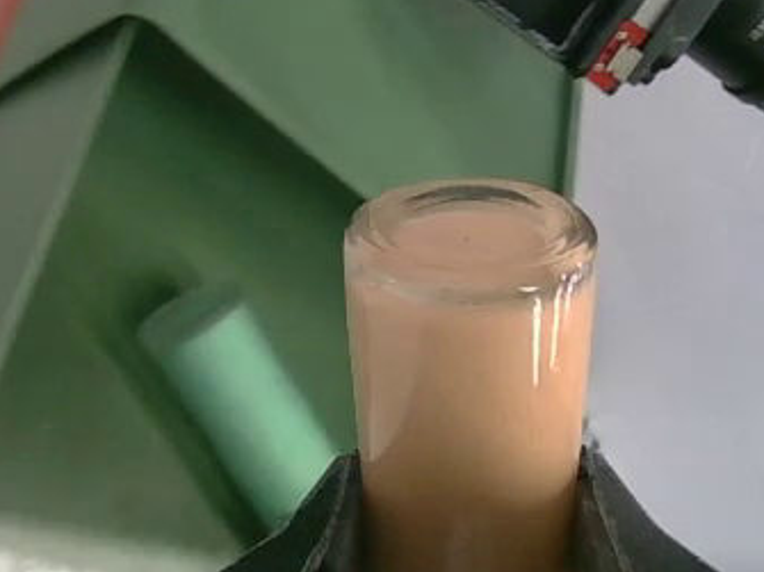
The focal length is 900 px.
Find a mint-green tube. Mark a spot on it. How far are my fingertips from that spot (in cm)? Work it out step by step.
Where the fingertips would meet: at (475, 472), depth: about 14.9 cm
Mint-green tube: at (210, 349), depth: about 25.4 cm
Forward = object depth - fingertip depth = 25.4 - 14.9 = 10.5 cm
Right of the fingertips: about -7.6 cm
Down from the fingertips: about -2.2 cm
Straight-line distance = sqrt(forward^2 + right^2 + down^2) = sqrt(10.5^2 + (-7.6)^2 + (-2.2)^2) = 13.1 cm
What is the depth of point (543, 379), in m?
0.112
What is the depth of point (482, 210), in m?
0.119
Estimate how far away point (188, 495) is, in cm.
26.5
